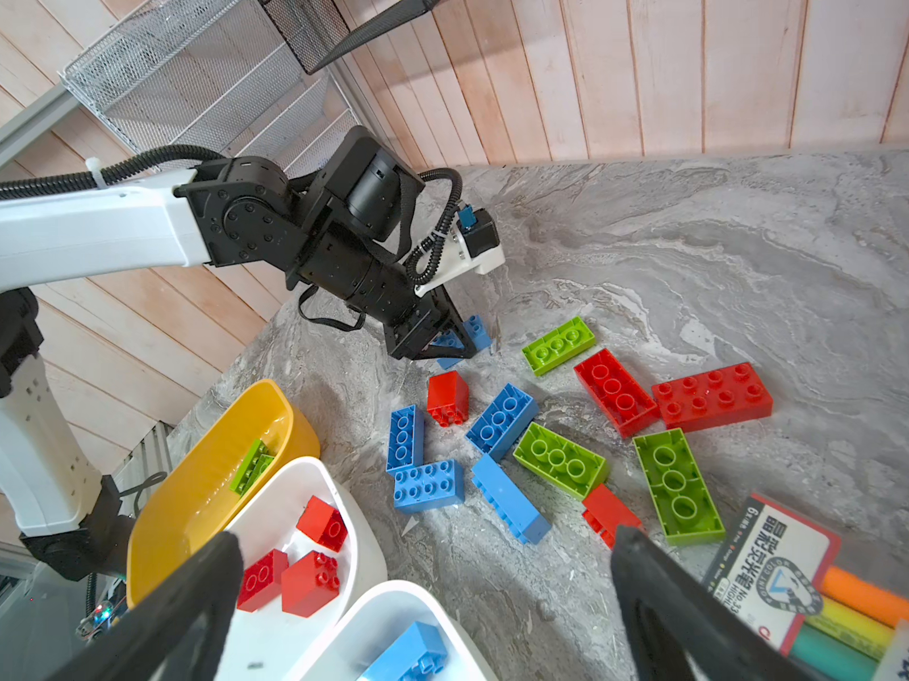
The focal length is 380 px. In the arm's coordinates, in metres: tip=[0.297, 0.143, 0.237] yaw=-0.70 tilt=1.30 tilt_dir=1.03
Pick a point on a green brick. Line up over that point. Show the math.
Green brick: at (685, 507)
Where the gripper would land: (602, 661)
Gap right in the image ≈ 0.078 m
Gap up in the image ≈ 0.067 m
Image right, in the arm's axes = (cos(yaw), sin(yaw)) = (cos(-0.70), sin(-0.70)) = (0.765, -0.644)
Image up, in the arm's axes = (-sin(yaw), cos(yaw)) = (0.644, 0.765)
Move = gap right × image right + gap up × image up = 0.078 × (0.765, -0.644) + 0.067 × (0.644, 0.765) = (0.103, 0.001) m
New position = tip + move = (0.297, 0.143) + (0.103, 0.001) = (0.400, 0.144) m
Length of the move = √(0.103² + 0.001²) = 0.103 m
Lined up before the move (within 0.02 m)? 0.103 ≥ 0.02, so no
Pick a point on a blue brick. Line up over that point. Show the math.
Blue brick: at (515, 509)
Where the gripper would land: (602, 661)
Gap right in the image ≈ -0.029 m
Gap up in the image ≈ 0.083 m
Image right, in the arm's axes = (cos(yaw), sin(yaw)) = (cos(-0.70), sin(-0.70)) = (0.765, -0.644)
Image up, in the arm's axes = (-sin(yaw), cos(yaw)) = (0.644, 0.765)
Move = gap right × image right + gap up × image up = -0.029 × (0.765, -0.644) + 0.083 × (0.644, 0.765) = (0.031, 0.082) m
New position = tip + move = (0.297, 0.143) + (0.031, 0.082) = (0.328, 0.225) m
Length of the move = √(0.031² + 0.082²) = 0.088 m
Lined up before the move (within 0.02 m)? 0.088 ≥ 0.02, so no
